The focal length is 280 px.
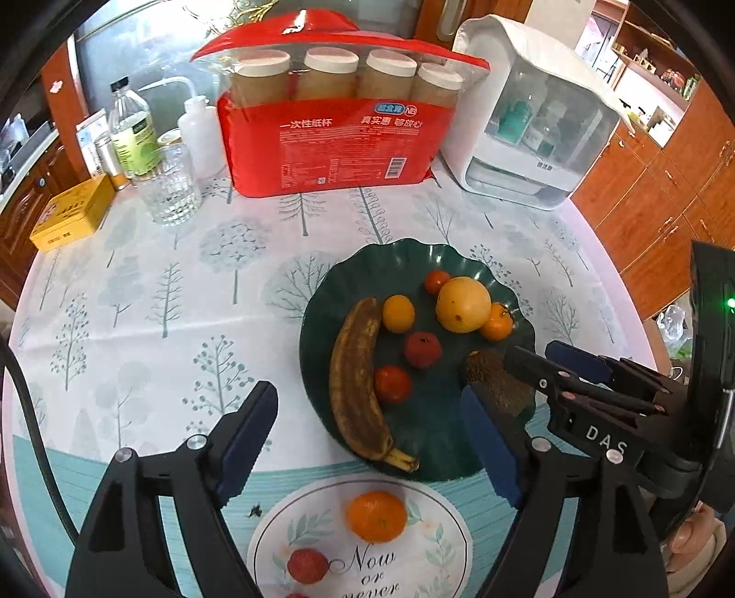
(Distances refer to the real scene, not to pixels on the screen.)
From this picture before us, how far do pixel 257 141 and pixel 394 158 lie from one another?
6.88 inches

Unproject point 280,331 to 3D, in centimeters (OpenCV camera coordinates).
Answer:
(-8.1, 1.9, 25.7)

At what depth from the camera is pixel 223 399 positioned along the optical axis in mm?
219

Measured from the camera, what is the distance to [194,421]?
204mm

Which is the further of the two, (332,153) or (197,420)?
(332,153)

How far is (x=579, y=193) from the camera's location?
141.3 centimetres

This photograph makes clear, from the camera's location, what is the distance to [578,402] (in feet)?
0.29

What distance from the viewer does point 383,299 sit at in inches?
10.98

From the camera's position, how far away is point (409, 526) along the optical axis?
0.19m

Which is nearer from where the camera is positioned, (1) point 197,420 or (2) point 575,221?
(1) point 197,420

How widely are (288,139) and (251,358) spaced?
9.02 inches

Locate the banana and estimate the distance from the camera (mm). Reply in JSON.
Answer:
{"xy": [355, 382], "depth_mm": 206}

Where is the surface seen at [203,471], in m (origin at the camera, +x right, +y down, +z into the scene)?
(-0.047, 0.046, 0.062)

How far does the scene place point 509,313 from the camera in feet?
0.86

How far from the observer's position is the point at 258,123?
8.79 inches

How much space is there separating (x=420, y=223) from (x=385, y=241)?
64mm

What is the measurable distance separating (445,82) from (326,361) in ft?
1.07

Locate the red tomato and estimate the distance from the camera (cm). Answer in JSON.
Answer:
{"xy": [392, 383], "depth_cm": 21.7}

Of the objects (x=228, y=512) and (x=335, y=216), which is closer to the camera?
(x=228, y=512)

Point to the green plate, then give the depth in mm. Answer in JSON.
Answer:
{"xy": [476, 267], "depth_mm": 301}
